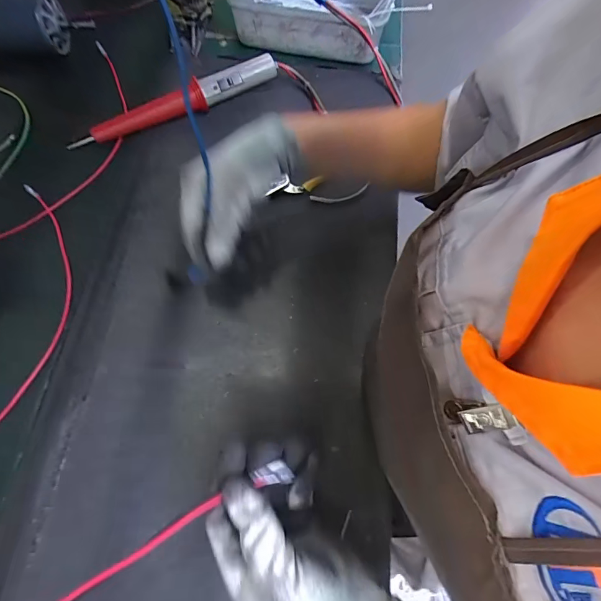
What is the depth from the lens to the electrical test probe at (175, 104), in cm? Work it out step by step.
Edge pixels: (71, 149), (270, 55)
Actual size across the view ≈ 29.3 cm
Size in the image = √((270 − 71)² + (149 − 55)²) = 220 px
Focal length ≈ 390 px
Depth = focal length × actual size / size in the image = 390 × 29.3 / 220 = 51.9 cm
